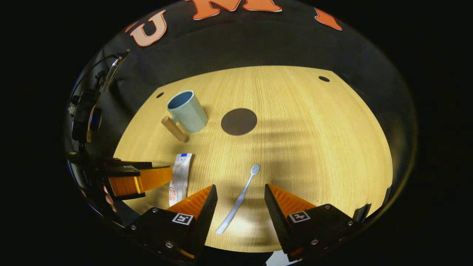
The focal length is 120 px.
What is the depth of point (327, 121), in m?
0.233
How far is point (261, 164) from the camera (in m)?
0.210
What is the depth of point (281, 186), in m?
0.179
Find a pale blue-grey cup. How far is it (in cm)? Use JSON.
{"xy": [184, 107], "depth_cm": 22.0}
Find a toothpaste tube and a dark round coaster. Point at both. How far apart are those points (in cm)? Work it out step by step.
Toothpaste tube: at (178, 184), depth ~ 19.8 cm
Dark round coaster: at (240, 119), depth ~ 28.1 cm
Difference in the image plane ~ 20.0 cm
Depth difference = 28.1 - 19.8 = 8.3 cm
Straight-line distance = sqrt(difference in the image plane**2 + depth difference**2) = sqrt(20.0**2 + 8.3**2) = 21.7 cm
